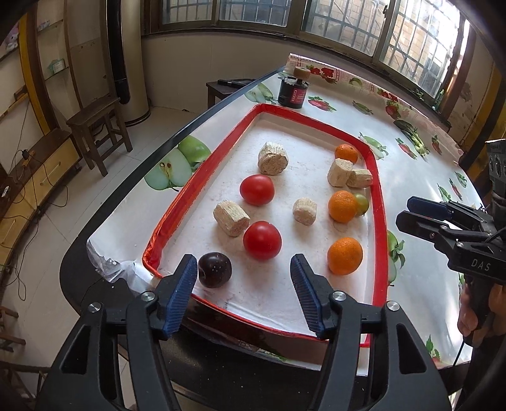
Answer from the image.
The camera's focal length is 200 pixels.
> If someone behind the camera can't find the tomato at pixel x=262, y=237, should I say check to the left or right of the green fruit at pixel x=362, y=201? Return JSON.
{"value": "left"}
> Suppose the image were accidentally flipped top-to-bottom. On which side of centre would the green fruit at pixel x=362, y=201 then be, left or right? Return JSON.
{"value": "right"}
